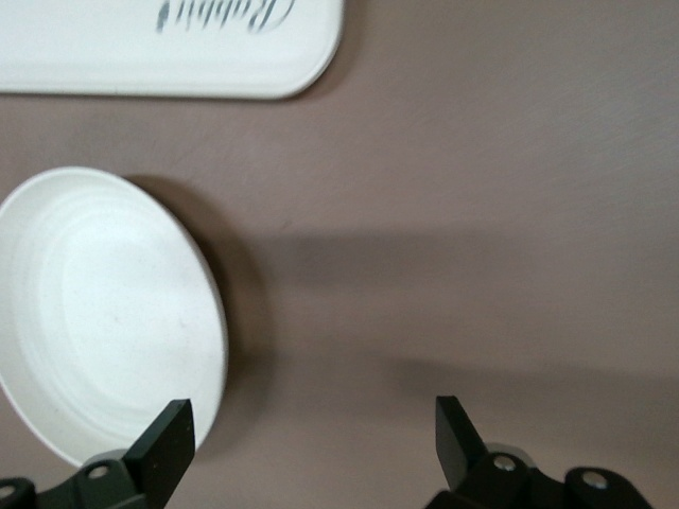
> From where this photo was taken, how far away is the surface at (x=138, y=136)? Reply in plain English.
I'd say 25.1 centimeters.
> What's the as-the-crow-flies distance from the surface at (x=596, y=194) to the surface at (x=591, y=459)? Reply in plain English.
I get 12.6 centimeters.
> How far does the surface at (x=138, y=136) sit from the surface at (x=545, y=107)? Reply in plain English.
Estimated: 22.7 centimeters.
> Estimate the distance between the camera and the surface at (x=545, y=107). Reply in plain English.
Depth: 17.9 centimeters.
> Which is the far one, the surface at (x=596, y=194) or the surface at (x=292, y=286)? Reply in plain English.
The surface at (x=292, y=286), I'd say.
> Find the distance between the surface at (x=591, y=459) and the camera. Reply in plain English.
Its depth is about 19.4 centimeters.
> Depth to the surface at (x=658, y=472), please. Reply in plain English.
Maybe 18.6 centimeters.
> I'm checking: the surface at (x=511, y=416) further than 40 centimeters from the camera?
no
